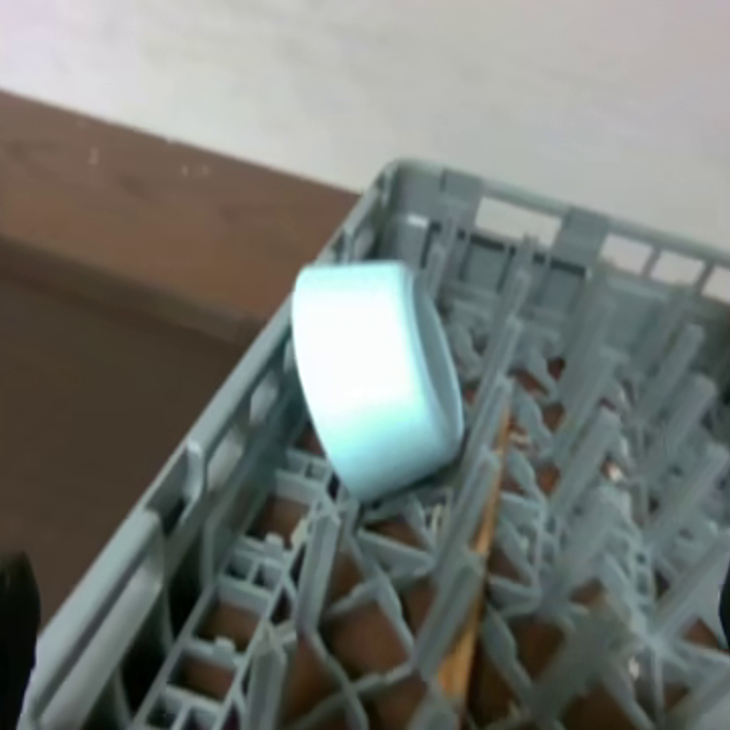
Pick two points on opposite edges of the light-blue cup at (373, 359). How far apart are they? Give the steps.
Physical size ≈ 10.2 cm
Endpoints: (350, 264), (405, 487)
Apparent size = √((405 − 350)² + (487 − 264)²) = 230 px
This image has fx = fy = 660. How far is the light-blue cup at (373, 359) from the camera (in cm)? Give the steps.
Depth = focal length × physical size ÷ apparent size = 660 × 10.2 ÷ 230 = 29.3 cm
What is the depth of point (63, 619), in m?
0.181
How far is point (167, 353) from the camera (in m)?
0.414
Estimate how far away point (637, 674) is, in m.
0.300
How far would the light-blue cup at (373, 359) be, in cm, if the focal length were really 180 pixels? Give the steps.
Depth = focal length × physical size ÷ apparent size = 180 × 10.2 ÷ 230 = 8.0 cm
